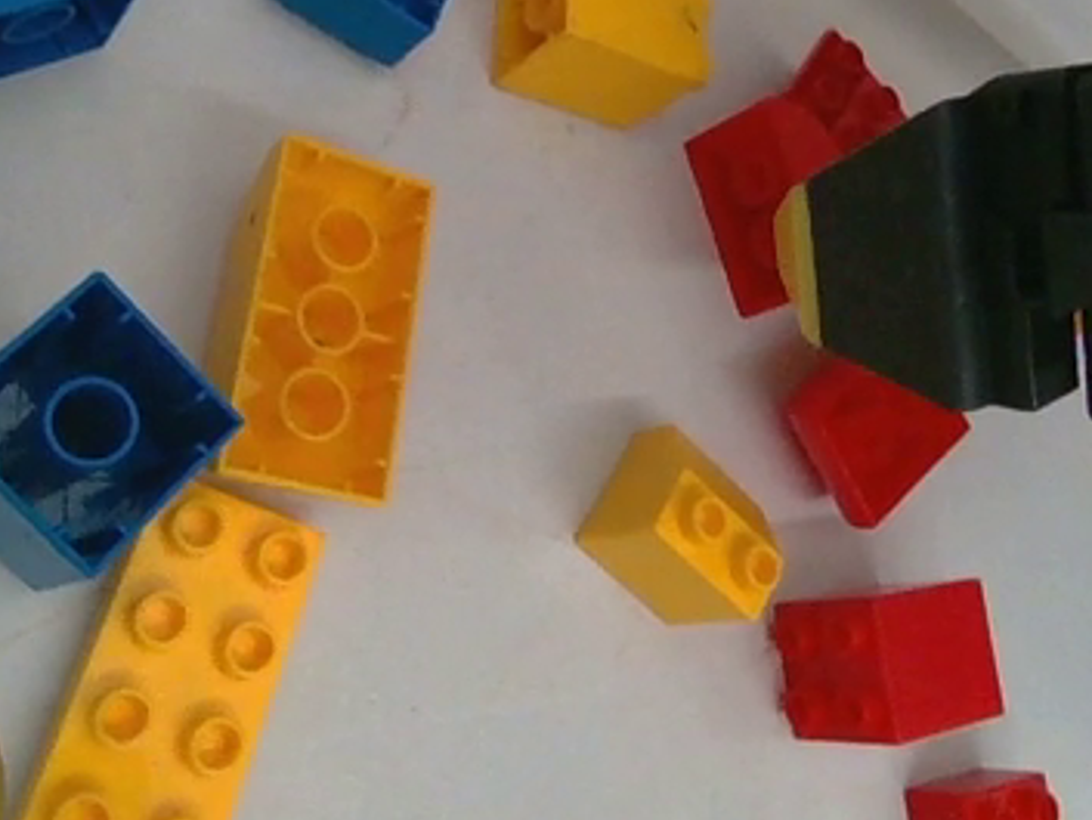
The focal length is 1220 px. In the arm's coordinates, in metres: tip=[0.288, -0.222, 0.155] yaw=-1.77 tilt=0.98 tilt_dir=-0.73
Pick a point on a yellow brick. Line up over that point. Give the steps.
Yellow brick: pixel (672, 530)
Where the gripper would land: (120, 735)
Error right in the picture ~ 0.098 m
Error up in the picture ~ 0.037 m
Picture right, in the arm's axes = (cos(yaw), sin(yaw)) = (cos(-1.77), sin(-1.77)) = (-0.198, -0.980)
Picture up, in the arm's axes = (-sin(yaw), cos(yaw)) = (0.980, -0.198)
Move = error right * picture right + error up * picture up = 0.098 * (-0.198, -0.980) + 0.037 * (0.980, -0.198) = (0.017, -0.103) m
Target = tip + move = (0.288, -0.222) + (0.017, -0.103) = (0.305, -0.325) m
Length of the move = sqrt(0.017**2 + (-0.103)**2) = 0.104 m
Lined up before the move (within 0.02 m)? 0.104 >= 0.02, so no
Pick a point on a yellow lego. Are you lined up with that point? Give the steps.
Yellow lego: pixel (128, 809)
Where the gripper would land: (120, 735)
Error right in the picture ~ 0.002 m
Error up in the picture ~ -0.012 m
Picture right, in the arm's axes = (cos(yaw), sin(yaw)) = (cos(-1.77), sin(-1.77)) = (-0.198, -0.980)
Picture up, in the arm's axes = (-sin(yaw), cos(yaw)) = (0.980, -0.198)
Move = error right * picture right + error up * picture up = 0.002 * (-0.198, -0.980) + (-0.012) * (0.980, -0.198) = (-0.012, 0.000) m
Target = tip + move = (0.288, -0.222) + (-0.012, 0.000) = (0.276, -0.222) m
Length of the move = sqrt((-0.012)**2 + 0.000**2) = 0.012 m
Lined up (within 0.02 m)? 0.012 < 0.02, so yes
